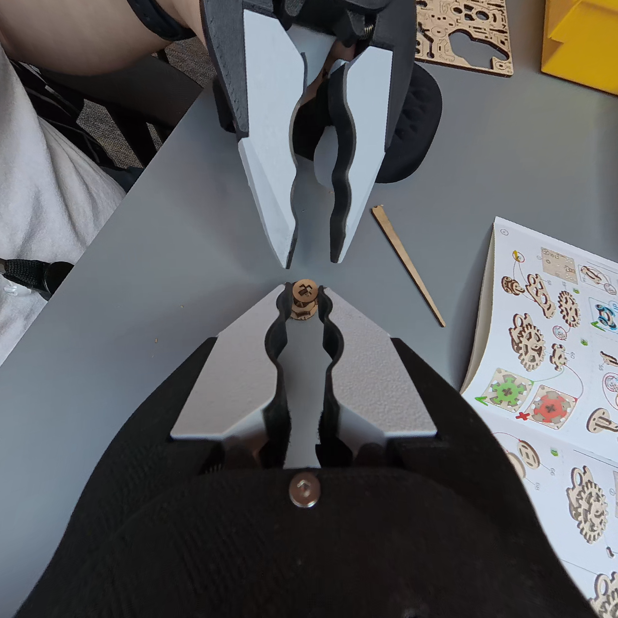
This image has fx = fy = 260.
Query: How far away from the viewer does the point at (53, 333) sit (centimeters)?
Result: About 16.3 cm from the camera.
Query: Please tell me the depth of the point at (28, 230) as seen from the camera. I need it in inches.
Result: Roughly 6.7 in from the viewpoint.
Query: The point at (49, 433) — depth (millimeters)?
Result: 149 mm, roughly.
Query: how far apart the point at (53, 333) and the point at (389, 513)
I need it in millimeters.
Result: I get 212 mm.
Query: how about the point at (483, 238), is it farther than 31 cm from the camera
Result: no
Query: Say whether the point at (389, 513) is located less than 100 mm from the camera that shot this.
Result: yes
